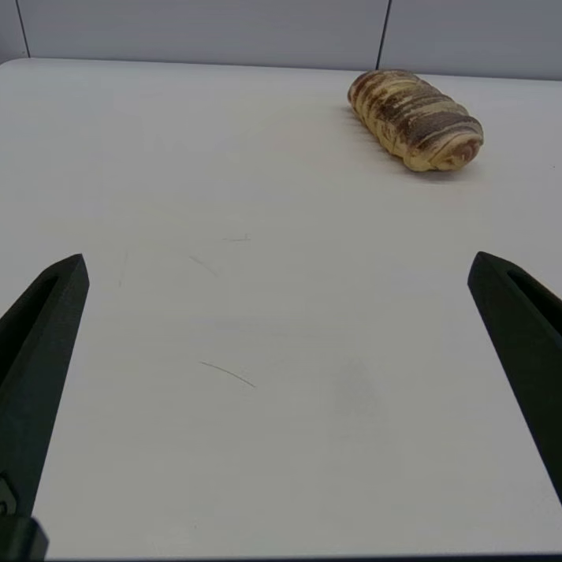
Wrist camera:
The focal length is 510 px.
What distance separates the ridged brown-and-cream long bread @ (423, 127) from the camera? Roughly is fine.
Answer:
The ridged brown-and-cream long bread @ (423, 127) sits about 39 centimeters away.
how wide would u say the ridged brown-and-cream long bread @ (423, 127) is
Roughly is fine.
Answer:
7 centimeters or so.
